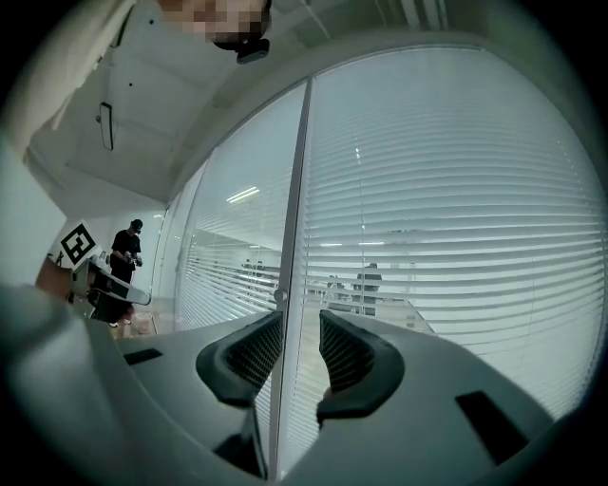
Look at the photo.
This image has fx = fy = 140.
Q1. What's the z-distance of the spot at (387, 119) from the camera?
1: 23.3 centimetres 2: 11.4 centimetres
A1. 1

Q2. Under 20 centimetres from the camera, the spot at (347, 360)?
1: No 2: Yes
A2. 2

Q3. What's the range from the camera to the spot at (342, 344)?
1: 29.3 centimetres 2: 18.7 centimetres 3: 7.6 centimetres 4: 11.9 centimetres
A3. 3

